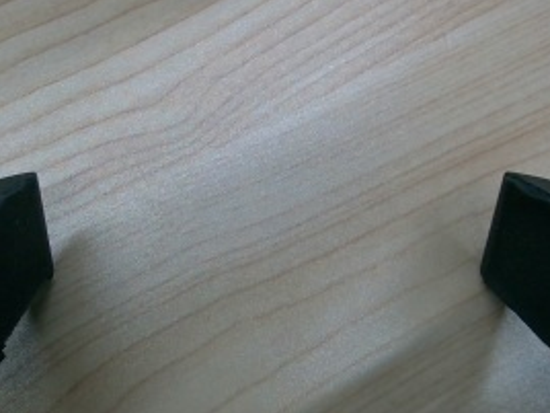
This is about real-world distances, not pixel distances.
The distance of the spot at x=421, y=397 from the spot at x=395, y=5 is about 10.3 centimeters.
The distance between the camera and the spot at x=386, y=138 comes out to 11.3 centimeters.
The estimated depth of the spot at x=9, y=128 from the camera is 10.5 centimeters.
